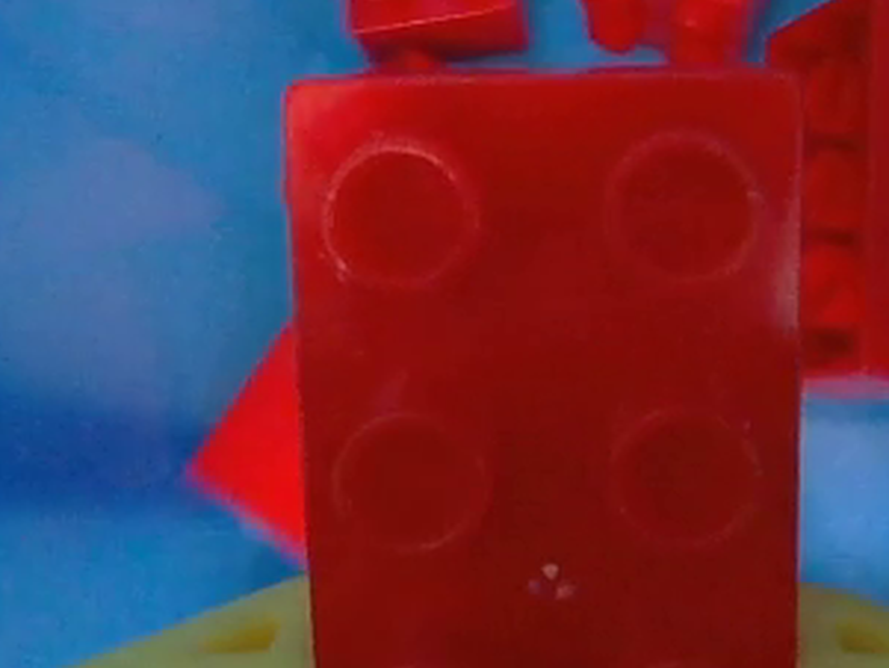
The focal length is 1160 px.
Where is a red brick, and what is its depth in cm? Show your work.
Position in the image: (547, 501)
Endpoints: (305, 489), (795, 489)
Size in the image = 795 - 305 = 490 px
Actual size ≈ 2.8 cm
Distance = focal length · actual size / size in the image = 1160 · 2.8 / 490 = 6.6 cm
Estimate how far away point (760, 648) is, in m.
0.065
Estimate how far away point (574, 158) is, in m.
0.064
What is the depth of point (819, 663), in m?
0.074
